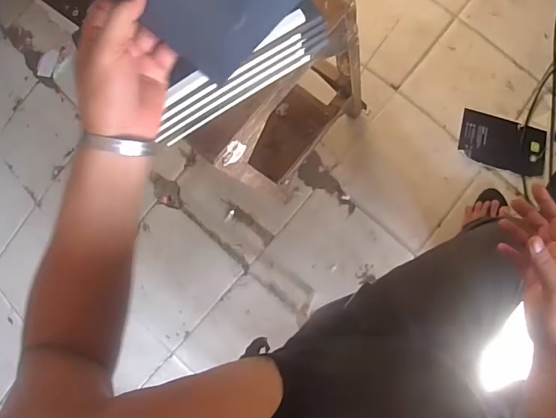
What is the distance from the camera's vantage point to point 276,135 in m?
0.896

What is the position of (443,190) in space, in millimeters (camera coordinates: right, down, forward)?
(397, -41, 1066)

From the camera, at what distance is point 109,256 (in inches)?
13.72

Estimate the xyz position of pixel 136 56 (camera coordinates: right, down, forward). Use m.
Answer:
(-0.122, -0.130, 0.373)

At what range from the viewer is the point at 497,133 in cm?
105.6

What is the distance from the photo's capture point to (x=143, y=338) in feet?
3.708

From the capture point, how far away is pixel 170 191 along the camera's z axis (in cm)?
115.6

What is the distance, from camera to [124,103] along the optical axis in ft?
1.085

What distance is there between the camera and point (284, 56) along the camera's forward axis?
20.24 inches

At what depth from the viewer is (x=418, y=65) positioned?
42.73 inches

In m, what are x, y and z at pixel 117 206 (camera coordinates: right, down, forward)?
(-0.125, -0.001, 0.350)

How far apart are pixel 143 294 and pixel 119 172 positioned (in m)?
0.887

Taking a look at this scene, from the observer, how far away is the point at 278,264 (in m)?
1.089
